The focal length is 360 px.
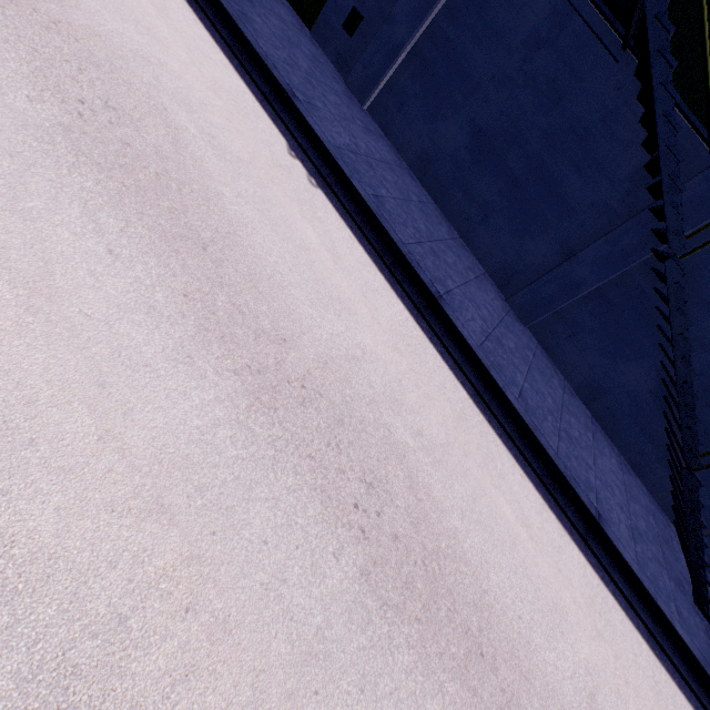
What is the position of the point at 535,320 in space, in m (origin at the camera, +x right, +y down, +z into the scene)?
(4.98, -0.97, 9.81)

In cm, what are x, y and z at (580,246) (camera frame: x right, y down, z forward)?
(570, -273, 896)

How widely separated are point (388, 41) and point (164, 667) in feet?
42.3

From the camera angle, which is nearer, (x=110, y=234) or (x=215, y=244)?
(x=110, y=234)

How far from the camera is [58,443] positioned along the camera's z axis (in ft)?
7.14

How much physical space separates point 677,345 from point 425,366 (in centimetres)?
486

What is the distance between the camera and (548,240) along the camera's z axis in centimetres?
927

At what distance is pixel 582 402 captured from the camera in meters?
10.0

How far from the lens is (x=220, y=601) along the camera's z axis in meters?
2.31

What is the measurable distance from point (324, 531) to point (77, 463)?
1.89 meters

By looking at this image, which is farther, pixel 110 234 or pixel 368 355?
pixel 368 355

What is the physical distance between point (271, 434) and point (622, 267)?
934cm

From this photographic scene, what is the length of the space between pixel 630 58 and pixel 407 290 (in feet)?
23.4

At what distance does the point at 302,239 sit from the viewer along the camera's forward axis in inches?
204

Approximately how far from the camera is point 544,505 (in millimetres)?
5961

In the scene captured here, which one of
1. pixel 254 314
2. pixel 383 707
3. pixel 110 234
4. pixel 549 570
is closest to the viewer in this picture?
pixel 383 707

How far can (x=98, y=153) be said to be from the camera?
351 centimetres

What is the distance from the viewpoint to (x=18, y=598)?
1.77m

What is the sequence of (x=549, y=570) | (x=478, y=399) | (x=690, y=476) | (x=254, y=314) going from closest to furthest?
(x=254, y=314) < (x=549, y=570) < (x=478, y=399) < (x=690, y=476)

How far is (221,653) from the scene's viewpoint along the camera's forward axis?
7.16 ft

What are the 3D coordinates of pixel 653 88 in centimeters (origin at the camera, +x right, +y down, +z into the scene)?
(478, -427, 568)

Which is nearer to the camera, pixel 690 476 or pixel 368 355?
pixel 368 355

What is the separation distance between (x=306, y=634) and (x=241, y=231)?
410 centimetres
